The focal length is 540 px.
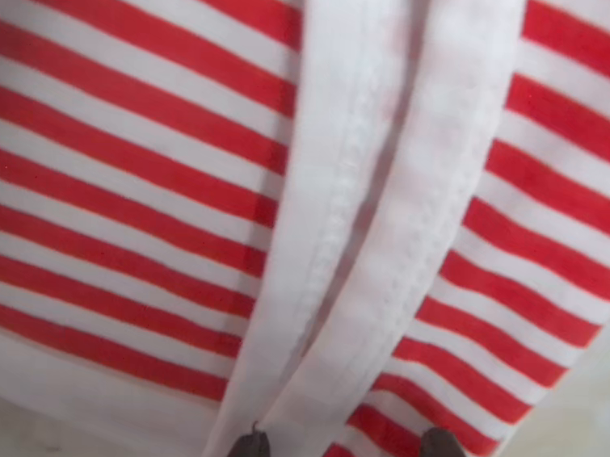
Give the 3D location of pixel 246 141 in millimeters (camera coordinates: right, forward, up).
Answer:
(-9, 81, 13)

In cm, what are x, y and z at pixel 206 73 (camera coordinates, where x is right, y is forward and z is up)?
(-1.4, 7.7, 2.1)

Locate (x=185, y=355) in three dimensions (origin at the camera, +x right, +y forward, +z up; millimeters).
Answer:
(-21, 103, -21)

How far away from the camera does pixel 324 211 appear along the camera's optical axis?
83 millimetres

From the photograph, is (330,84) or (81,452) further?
(81,452)

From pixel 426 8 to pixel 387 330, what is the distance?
0.048 metres

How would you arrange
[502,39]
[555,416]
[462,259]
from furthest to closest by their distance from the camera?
[555,416]
[462,259]
[502,39]

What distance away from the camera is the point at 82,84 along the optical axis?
0.078m

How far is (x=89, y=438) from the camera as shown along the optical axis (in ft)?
0.384

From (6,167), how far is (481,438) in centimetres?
9.2

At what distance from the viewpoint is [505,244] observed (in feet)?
0.277

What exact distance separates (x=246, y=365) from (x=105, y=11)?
57mm

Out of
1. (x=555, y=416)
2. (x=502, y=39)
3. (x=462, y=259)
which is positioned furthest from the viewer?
(x=555, y=416)

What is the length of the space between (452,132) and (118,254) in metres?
0.057

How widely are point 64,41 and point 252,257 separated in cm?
4.1

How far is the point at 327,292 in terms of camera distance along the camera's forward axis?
0.090 m

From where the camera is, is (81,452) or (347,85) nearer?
(347,85)

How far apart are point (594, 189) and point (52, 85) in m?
0.080

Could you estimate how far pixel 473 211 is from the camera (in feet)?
0.271

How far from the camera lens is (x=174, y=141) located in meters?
0.082

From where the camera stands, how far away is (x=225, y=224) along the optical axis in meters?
0.089

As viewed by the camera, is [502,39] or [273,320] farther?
[273,320]

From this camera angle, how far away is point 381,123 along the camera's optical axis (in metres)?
0.076
